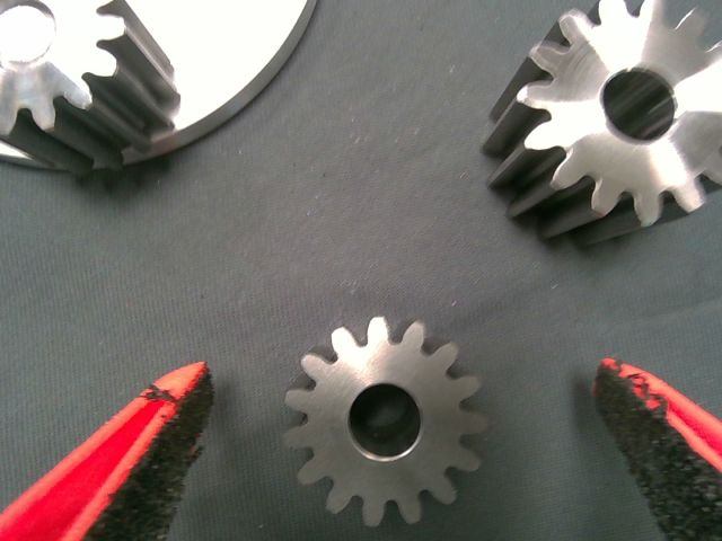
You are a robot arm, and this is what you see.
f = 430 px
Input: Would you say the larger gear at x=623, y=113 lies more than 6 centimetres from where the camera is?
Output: yes
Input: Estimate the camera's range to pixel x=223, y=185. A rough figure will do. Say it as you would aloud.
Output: twelve centimetres
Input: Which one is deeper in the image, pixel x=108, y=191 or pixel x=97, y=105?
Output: pixel x=108, y=191
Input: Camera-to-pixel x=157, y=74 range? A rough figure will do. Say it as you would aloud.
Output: ten centimetres
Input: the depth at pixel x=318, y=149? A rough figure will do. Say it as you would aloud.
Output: twelve centimetres
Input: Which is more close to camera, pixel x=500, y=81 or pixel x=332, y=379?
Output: pixel x=332, y=379
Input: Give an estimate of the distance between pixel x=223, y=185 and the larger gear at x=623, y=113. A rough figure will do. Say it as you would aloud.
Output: ten centimetres
